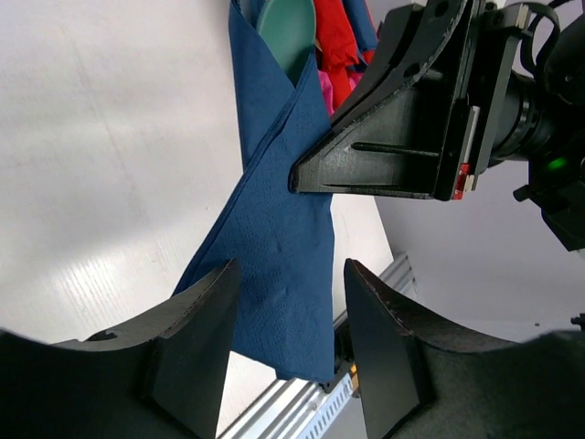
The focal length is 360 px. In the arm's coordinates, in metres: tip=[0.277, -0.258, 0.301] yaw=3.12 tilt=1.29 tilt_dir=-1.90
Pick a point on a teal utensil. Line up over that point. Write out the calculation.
Teal utensil: at (287, 22)
Going straight down, the gripper lands at: (252, 272)
Gap right in the image ~ -0.019 m (measured parallel to the ground, though from here the point appears right of the landing spot)
Gap up in the image ~ 0.102 m
Image right, in the arm's axes = (cos(yaw), sin(yaw)) = (cos(3.12), sin(3.12)) = (-1.000, 0.022)
Image up, in the arm's axes = (-sin(yaw), cos(yaw)) = (-0.022, -1.000)
Move = gap right * image right + gap up * image up = -0.019 * (-1.000, 0.022) + 0.102 * (-0.022, -1.000) = (0.017, -0.102) m
Target = tip + move = (0.277, -0.258) + (0.017, -0.102) = (0.294, -0.360) m
Length of the move = sqrt(0.017**2 + (-0.102)**2) = 0.103 m
Already lined up (within 0.02 m)? 0.103 >= 0.02, so no
